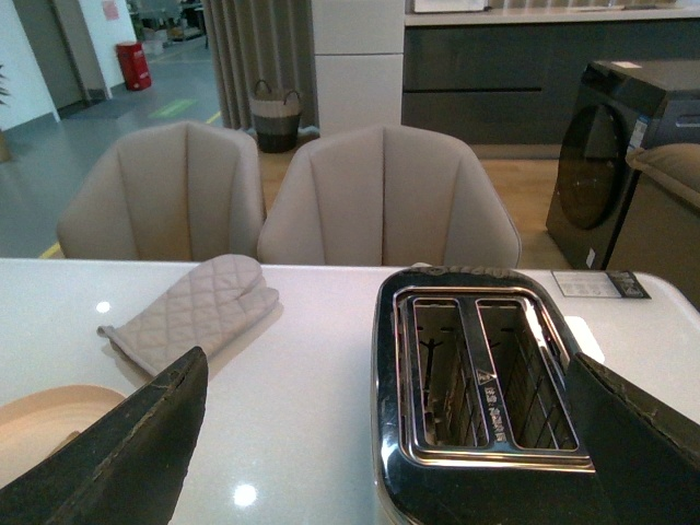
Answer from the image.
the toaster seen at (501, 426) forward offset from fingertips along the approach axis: 4 in
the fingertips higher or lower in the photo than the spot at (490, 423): higher
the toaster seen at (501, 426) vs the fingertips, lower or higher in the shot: lower
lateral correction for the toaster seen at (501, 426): right
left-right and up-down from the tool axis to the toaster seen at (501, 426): right by 3 in; down by 6 in
